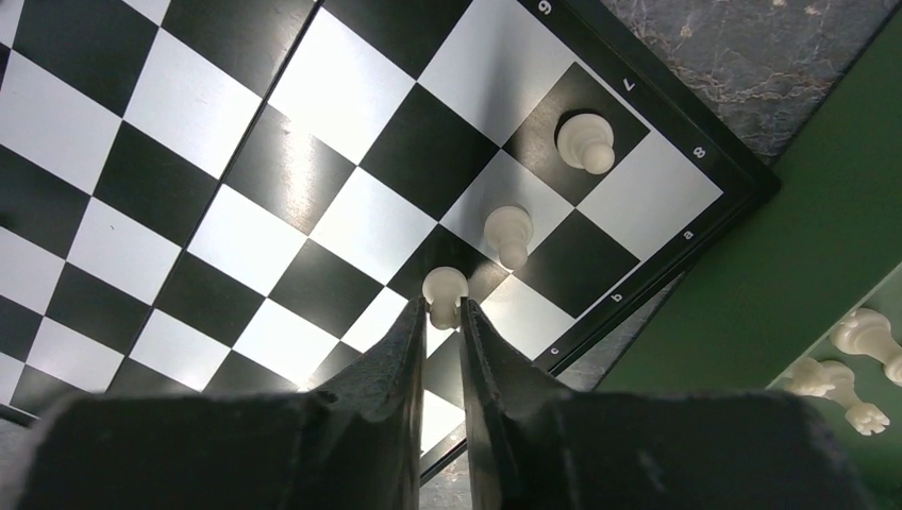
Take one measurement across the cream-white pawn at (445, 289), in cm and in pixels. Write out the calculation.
Real size ≈ 2.1 cm
Endpoints: (445, 267), (445, 328)
Apparent size = 328 - 267 = 61 px
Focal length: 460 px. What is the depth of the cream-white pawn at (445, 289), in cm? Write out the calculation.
Distance from the camera = focal length * real size / apparent size = 460 * 2.1 / 61 = 15.8 cm
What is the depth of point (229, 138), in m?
0.140
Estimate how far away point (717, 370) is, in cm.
14.2
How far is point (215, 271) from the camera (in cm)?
16.3
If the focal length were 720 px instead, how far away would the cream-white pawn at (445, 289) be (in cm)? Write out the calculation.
Distance from the camera = focal length * real size / apparent size = 720 * 2.1 / 61 = 24.8 cm
